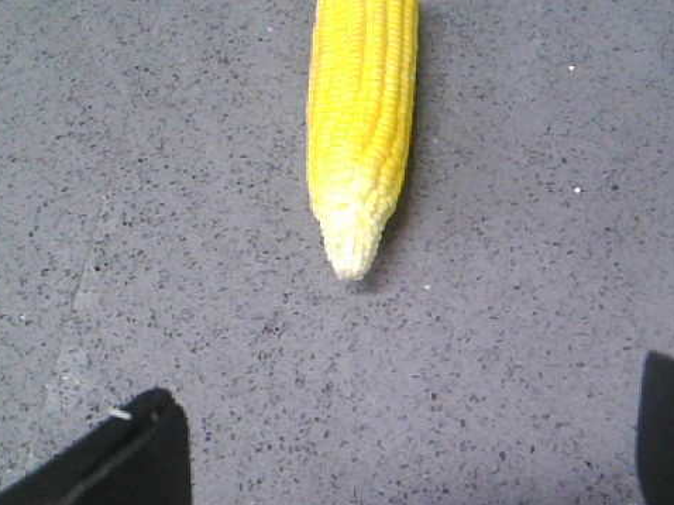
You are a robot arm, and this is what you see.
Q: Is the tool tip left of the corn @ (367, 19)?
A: no
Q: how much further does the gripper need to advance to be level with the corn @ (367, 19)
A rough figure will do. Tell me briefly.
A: The remaining forward travel before the fingers are even with the corn @ (367, 19) is 0.24 m.
